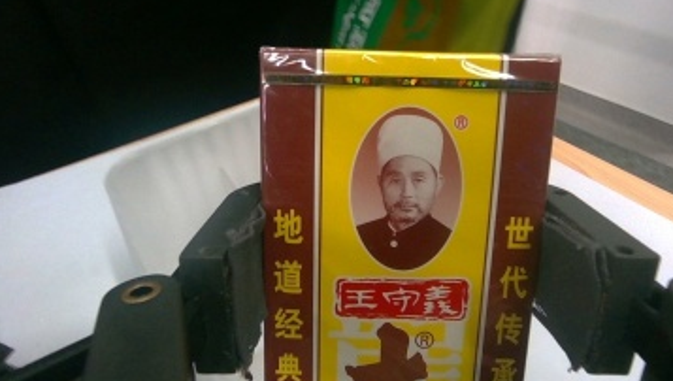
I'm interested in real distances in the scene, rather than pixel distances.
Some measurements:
[request] Please compute the straight-line distance between point (40, 91) and point (147, 33). Tell me briefly.
[reply] Around 11.5 in, point to point.
[request] How far are point (604, 14) and point (327, 221) from each other? Tell me briefly.
[reply] Approximately 67.9 in.
[request] Estimate how far from the lens point (40, 91) is. Tell me briefly.
[reply] Somewhere near 40.5 in.
[request] What's the distance to point (147, 33) from the camera position? Tell me briefly.
[reply] Depth: 43.4 in.
[request] Depth comparison between point (530, 31) and point (447, 263): which is farther? Answer in a sentence.
[reply] The more distant is point (530, 31).
[request] need distance point (447, 263) to point (530, 31)
Answer in a sentence.
[reply] I get 73.7 in.
[request] What's nearer the camera in this picture, point (327, 221) or point (604, 14)? Answer in a sentence.
[reply] That would be point (327, 221).
[request] Point (340, 151) — depth? Tell me briefly.
[reply] Roughly 2.9 in.
